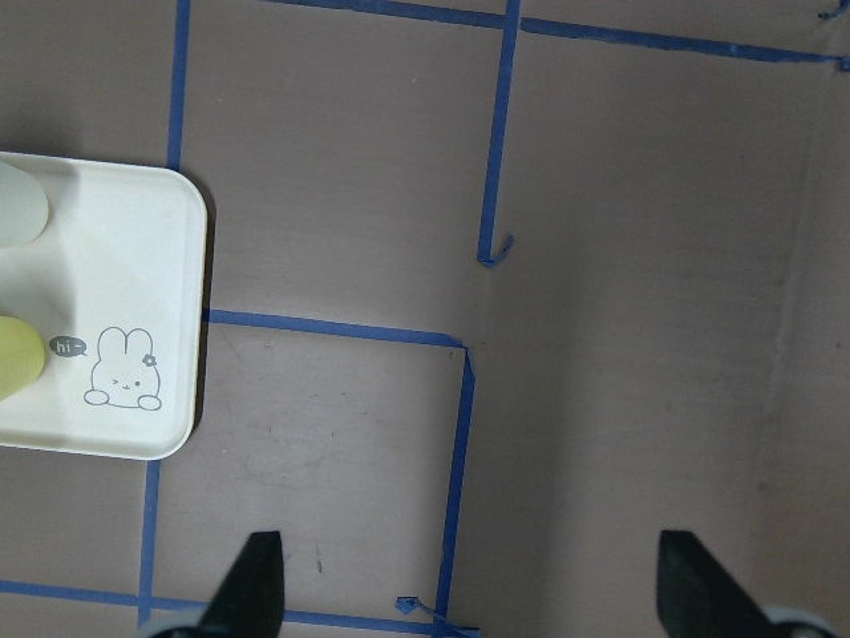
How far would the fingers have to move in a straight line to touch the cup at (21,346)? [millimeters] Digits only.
418
